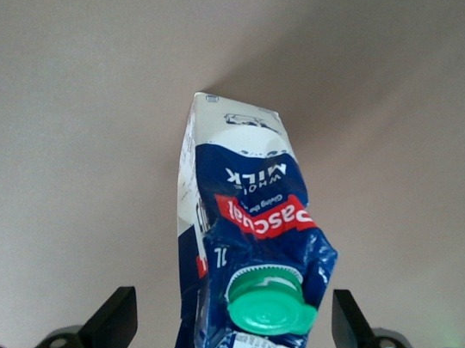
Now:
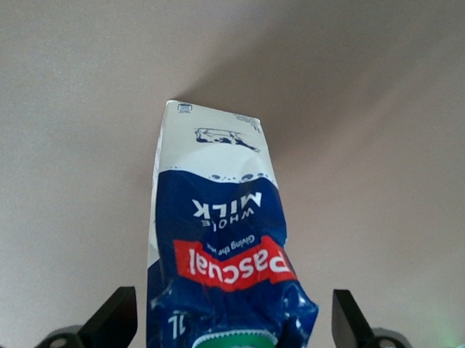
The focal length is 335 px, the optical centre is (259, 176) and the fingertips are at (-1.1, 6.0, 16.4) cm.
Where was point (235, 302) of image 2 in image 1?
[266, 246]
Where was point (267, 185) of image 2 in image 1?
[290, 160]
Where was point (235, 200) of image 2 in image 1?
[262, 170]
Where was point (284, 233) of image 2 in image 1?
[306, 197]
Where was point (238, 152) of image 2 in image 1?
[263, 133]
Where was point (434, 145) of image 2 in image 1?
[438, 145]
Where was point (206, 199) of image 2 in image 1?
[237, 169]
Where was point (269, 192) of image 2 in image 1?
[292, 165]
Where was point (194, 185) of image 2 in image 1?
[226, 157]
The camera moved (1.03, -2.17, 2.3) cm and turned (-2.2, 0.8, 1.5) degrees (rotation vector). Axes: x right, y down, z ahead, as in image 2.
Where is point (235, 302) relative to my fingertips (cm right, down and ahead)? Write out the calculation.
Same point in image 1: (266, 246)
Lens distortion: small
Without the rotation = (266, 246) rotated by (2.2, -0.8, -1.5) degrees = (263, 233)
Parallax in y = 233 − 302 = -69 px
Pixels from centre = 233 − 176 = 57 px
Depth = (focal length × move down − pixels from centre × move ahead) / parallax = (335 × (-2.17) − 57 × 2.3) / (-69) = (-726.95 − 131.1) / (-69) = -858.05 / (-69) = 12.4 cm
Right of the camera = (x − centre x) × depth / focal length = (235 − 259) × 12.4 / 335 = -0.9 cm
Down from the camera = (y − centre y) × depth / focal length = (302 − 176) × 12.4 / 335 = 4.7 cm
Offset = (right, down, depth) − fingertips = (-0.9, 4.7, 12.4) − (-1.1, 6.0, 16.4) = (0.2, -1.3, -4.0) cm
Between the fingers? maybe
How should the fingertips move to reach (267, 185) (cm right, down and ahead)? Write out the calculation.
Same point in image 1: (290, 160)
Lens distortion: small
Without the rotation = (290, 160) rotated by (2.2, -0.8, -1.5) degrees = (285, 146)
Parallax in y = 146 − 185 = -39 px
Pixels from centre = 146 − 176 = -30 px
Depth = (focal length × move down − pixels from centre × move ahead) / parallax = (335 × (-2.17) − (-30) × 2.3) / (-39) = (-726.95 − (-69)) / (-39) = -657.95 / (-39) = 16.9 cm
Right of the camera = (x − centre x) × depth / focal length = (267 − 259) × 16.9 / 335 = 0.4 cm
Down from the camera = (y − centre y) × depth / focal length = (185 − 176) × 16.9 / 335 = 0.5 cm
Offset = (right, down, depth) − fingertips = (0.4, 0.5, 16.9) − (-1.1, 6.0, 16.4) = (1.5, -5.5, 0.5) cm
Between the fingers? no
